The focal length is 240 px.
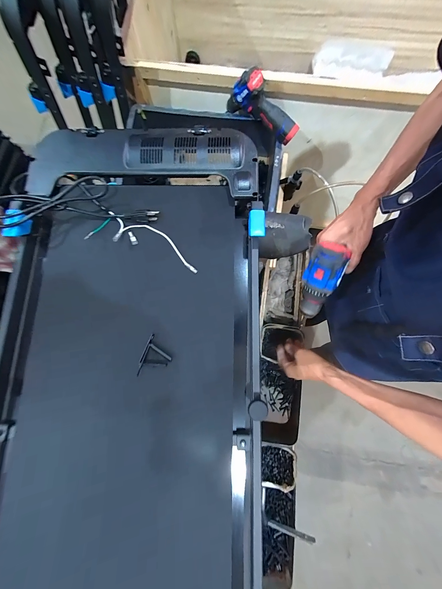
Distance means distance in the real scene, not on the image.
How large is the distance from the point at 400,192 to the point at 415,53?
1.344 meters

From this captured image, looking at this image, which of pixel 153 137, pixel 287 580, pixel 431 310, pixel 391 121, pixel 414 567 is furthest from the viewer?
pixel 414 567

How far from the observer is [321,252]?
1.240 feet

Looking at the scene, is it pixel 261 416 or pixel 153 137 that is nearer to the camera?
pixel 261 416

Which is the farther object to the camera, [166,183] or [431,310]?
[166,183]

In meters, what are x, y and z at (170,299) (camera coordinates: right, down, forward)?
(-0.114, 0.011, 0.542)

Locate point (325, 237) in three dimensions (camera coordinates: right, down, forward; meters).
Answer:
(0.189, -0.103, 0.428)

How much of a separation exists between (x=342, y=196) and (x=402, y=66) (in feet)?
2.216

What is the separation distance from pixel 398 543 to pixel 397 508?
5.12 inches

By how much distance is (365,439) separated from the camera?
1.228m

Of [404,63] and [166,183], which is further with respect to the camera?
[404,63]

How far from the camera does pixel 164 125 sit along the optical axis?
75.5cm

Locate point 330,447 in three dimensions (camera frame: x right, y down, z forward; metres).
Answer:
(0.555, 0.775, 1.205)

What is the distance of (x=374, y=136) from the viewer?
792mm

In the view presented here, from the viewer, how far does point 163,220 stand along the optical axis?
0.489 m

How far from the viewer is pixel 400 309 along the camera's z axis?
1.200ft

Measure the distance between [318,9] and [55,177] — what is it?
120.6cm

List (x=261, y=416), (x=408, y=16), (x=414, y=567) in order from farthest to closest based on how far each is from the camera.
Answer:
(x=414, y=567) → (x=408, y=16) → (x=261, y=416)

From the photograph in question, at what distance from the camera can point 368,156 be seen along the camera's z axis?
86.8 cm

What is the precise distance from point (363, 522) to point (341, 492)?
138 mm

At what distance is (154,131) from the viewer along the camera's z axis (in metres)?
0.502

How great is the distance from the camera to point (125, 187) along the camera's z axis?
51.6 centimetres

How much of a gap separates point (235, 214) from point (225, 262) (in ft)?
0.349
